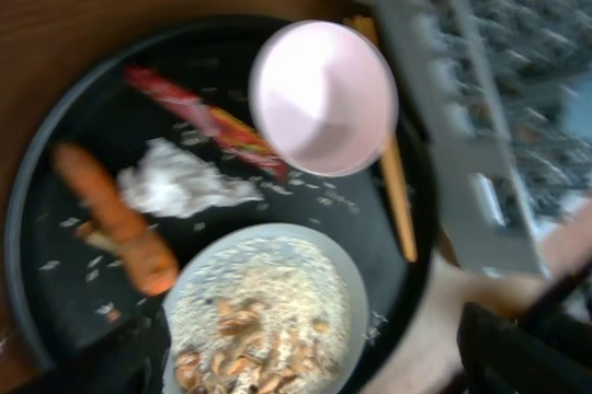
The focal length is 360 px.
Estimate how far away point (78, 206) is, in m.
0.256
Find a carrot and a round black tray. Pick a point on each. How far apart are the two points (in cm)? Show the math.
Carrot: at (146, 255), depth ≈ 25.3 cm
Round black tray: at (104, 116), depth ≈ 25.9 cm
Difference in the image plane ≈ 10.6 cm
Depth difference = 25.9 - 25.3 = 0.6 cm
Distance = √(difference in the image plane² + depth difference²) = √(10.6² + 0.6²) = 10.6 cm
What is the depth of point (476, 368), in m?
0.086
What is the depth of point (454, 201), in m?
0.371
